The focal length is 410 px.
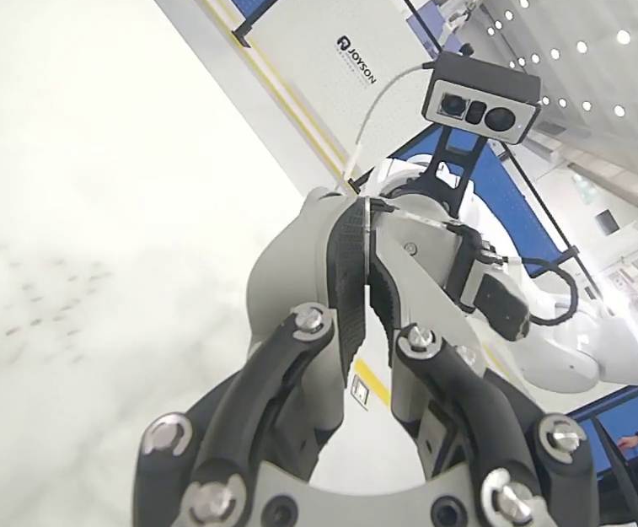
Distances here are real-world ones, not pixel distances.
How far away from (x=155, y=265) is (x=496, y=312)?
28.6 centimetres

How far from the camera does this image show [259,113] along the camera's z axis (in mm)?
2723

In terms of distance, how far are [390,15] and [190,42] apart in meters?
1.433

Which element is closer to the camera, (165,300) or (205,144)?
(165,300)

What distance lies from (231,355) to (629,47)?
7.664 meters

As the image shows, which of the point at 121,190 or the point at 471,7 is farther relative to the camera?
the point at 471,7

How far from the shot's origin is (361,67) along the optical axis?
9.863 ft

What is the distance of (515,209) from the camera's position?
3215mm

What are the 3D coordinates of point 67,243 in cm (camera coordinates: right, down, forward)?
(-18.4, -1.5, 31.3)

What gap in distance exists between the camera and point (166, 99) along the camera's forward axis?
515 mm

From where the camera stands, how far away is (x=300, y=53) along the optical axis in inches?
120.85

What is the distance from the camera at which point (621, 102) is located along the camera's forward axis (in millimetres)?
6085

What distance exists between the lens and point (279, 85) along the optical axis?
3299mm

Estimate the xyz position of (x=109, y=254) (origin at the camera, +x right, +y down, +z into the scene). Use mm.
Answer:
(-166, -8, 339)

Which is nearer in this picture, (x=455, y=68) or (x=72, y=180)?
(x=455, y=68)

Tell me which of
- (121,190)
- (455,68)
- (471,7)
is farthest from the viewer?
(471,7)

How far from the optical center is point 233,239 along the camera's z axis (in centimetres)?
48.8

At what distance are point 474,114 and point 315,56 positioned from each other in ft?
10.519

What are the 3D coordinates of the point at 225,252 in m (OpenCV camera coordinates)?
(-0.102, -0.013, 0.462)

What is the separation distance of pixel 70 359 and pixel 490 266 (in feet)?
0.890

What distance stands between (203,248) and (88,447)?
0.216 metres

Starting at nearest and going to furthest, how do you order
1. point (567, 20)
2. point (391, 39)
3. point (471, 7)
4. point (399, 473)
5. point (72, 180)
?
1. point (72, 180)
2. point (399, 473)
3. point (391, 39)
4. point (567, 20)
5. point (471, 7)

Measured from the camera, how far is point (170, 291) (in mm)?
371
